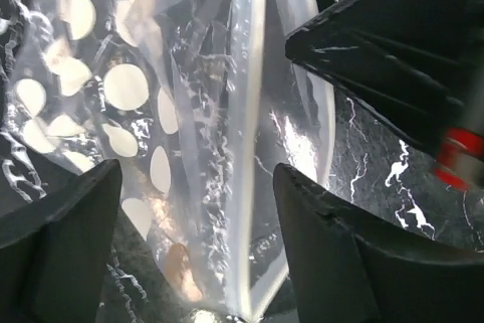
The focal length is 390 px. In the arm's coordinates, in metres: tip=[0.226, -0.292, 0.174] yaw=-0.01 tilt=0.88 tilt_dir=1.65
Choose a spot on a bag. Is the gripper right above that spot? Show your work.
Bag: pixel (153, 66)
Where the gripper would land: (220, 150)
Error right in the picture ≈ -0.054 m
Error up in the picture ≈ 0.065 m
Picture right, in the arm's axes = (cos(yaw), sin(yaw)) = (cos(-0.01), sin(-0.01)) = (1.000, -0.010)
Picture up, in the arm's axes = (-sin(yaw), cos(yaw)) = (0.010, 1.000)
Move = error right * picture right + error up * picture up = -0.054 * (1.000, -0.010) + 0.065 * (0.010, 1.000) = (-0.053, 0.066) m
Target = tip + move = (0.226, -0.292) + (-0.053, 0.066) = (0.173, -0.226) m
Length of the move = sqrt((-0.053)^2 + 0.066^2) = 0.085 m
Lined up (within 0.02 m)? 0.085 >= 0.02, so no
